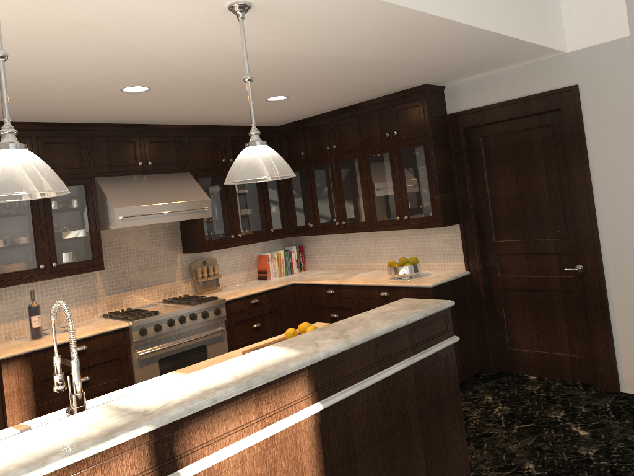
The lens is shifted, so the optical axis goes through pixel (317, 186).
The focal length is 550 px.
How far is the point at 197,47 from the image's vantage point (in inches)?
116

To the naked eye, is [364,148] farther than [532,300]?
Yes

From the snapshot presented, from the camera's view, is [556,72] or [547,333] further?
[547,333]

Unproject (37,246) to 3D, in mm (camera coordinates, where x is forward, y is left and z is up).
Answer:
(4278, 2188, -470)

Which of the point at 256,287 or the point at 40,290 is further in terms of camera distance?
the point at 256,287

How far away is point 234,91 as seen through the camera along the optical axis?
4126 mm

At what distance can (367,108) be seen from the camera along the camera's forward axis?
5253mm

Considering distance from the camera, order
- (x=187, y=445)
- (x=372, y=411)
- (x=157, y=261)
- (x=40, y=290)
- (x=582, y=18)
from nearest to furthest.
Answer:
(x=187, y=445)
(x=372, y=411)
(x=582, y=18)
(x=40, y=290)
(x=157, y=261)

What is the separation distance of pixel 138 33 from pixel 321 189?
3.34 metres

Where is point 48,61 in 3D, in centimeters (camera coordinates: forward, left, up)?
(288, 142, 66)

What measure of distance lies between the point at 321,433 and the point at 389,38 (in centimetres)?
218

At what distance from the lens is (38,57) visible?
2806mm

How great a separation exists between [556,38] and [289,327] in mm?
3598

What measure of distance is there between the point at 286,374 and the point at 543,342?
10.9 feet

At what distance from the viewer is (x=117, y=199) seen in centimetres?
454

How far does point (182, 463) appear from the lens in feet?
5.60

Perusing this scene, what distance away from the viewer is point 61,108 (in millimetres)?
3980

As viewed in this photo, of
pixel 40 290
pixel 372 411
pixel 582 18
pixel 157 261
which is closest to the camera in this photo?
pixel 372 411

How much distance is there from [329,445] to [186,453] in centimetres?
66

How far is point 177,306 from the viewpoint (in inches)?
194

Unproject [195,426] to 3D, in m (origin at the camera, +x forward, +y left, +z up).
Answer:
(1.76, 0.39, -0.77)

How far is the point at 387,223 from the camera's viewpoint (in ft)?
16.9

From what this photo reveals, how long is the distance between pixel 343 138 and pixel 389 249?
3.98ft
